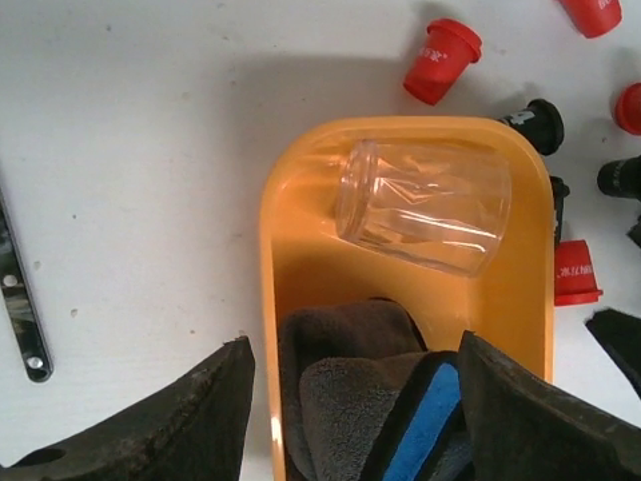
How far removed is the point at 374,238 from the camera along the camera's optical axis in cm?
28.5

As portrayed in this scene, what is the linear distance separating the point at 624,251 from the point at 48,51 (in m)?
0.397

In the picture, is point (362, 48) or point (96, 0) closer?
point (96, 0)

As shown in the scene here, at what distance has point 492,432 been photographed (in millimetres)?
109

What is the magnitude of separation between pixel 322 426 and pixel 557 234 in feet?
0.675

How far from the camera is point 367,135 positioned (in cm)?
27.5

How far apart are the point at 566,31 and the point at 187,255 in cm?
29.0

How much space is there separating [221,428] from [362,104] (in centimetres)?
24.8

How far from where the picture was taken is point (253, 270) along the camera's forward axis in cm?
31.1

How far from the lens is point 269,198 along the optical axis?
24.5cm

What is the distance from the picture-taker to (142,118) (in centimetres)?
28.9

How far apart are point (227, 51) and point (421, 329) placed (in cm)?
20.7

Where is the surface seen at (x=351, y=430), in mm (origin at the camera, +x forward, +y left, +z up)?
(224, -14, -83)

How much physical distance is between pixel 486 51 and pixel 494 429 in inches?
11.51

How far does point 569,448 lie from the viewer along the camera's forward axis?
3.04 inches

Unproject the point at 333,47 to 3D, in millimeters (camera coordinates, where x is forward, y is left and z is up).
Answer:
(314, -7, 114)

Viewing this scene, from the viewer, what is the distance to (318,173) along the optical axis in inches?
12.32

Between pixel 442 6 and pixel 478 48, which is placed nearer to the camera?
pixel 478 48

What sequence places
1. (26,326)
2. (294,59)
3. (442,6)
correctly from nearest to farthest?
(26,326) → (294,59) → (442,6)

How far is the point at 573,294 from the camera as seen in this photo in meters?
0.342

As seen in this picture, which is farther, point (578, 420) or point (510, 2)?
point (510, 2)

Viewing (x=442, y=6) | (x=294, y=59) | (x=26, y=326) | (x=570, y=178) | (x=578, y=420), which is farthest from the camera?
(x=570, y=178)

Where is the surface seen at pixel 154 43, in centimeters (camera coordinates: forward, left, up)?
(28.7, 9.0, 10.7)
